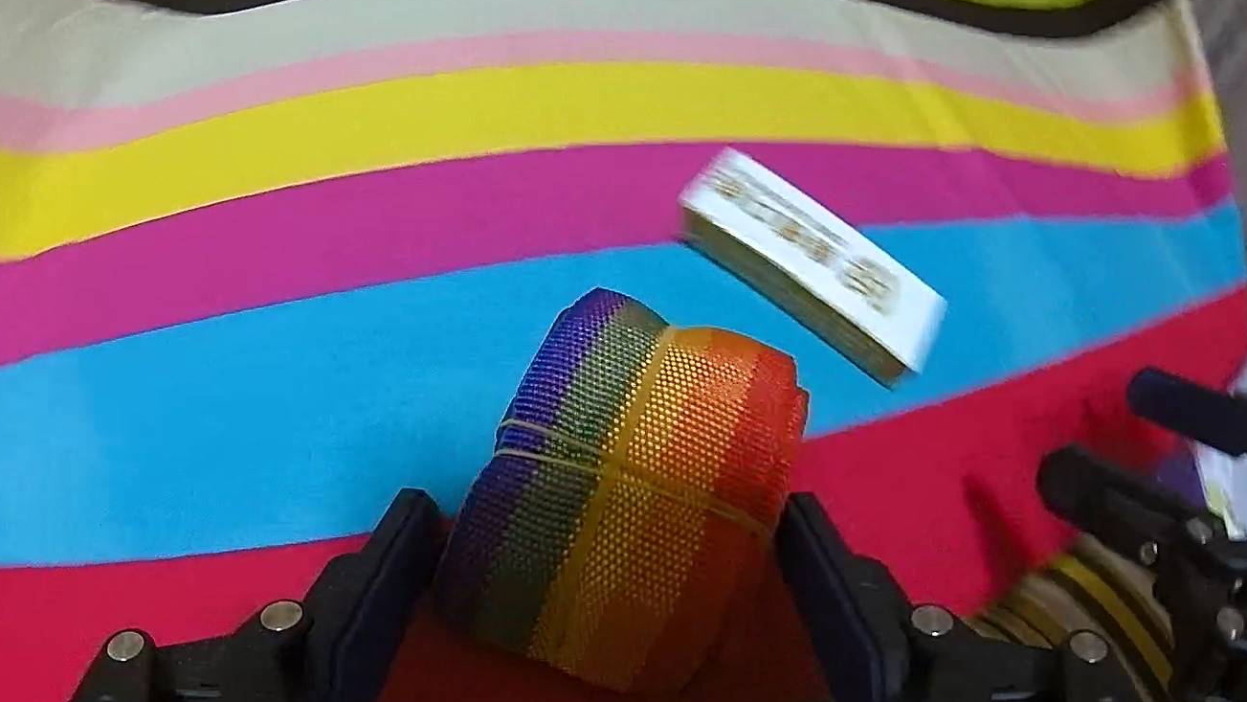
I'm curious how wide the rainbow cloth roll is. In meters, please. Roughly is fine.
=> 0.05
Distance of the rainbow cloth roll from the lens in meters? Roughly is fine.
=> 0.09
